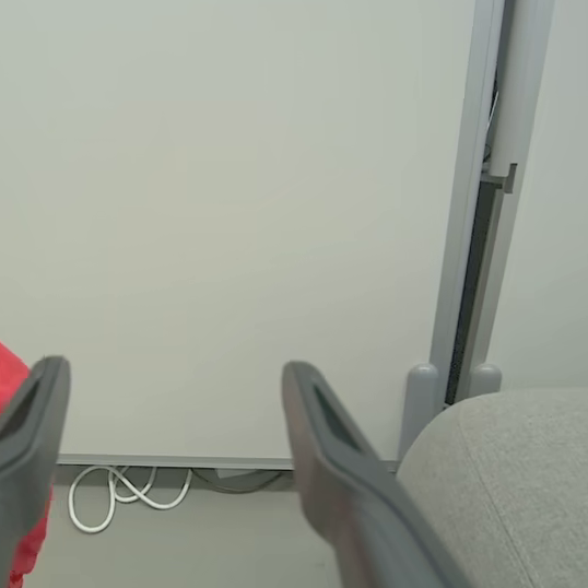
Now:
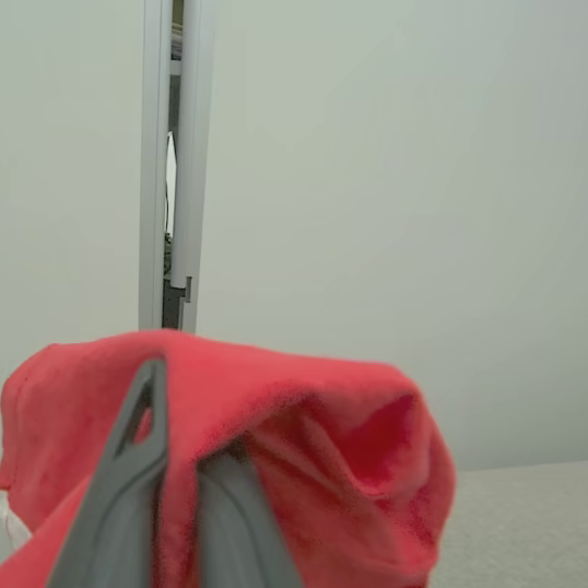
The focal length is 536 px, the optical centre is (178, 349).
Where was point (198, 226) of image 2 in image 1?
[529, 114]
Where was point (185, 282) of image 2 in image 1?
[508, 170]
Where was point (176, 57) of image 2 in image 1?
out of view
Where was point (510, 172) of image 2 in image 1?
out of view
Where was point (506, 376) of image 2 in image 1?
out of view
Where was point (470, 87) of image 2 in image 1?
out of view
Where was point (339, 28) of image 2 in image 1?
out of view
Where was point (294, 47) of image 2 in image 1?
out of view
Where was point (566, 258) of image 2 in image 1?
out of view
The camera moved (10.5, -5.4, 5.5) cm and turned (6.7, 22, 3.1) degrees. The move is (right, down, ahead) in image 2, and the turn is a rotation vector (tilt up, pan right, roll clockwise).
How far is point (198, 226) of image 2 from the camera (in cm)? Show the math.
Match in image 1: (529, 114)
Lens distortion: too large to triangulate
Estimated depth ≈ 66.3 cm
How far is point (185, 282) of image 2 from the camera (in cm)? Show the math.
Match in image 1: (508, 170)
Lens distortion: too large to triangulate
Estimated depth ≈ 68.3 cm
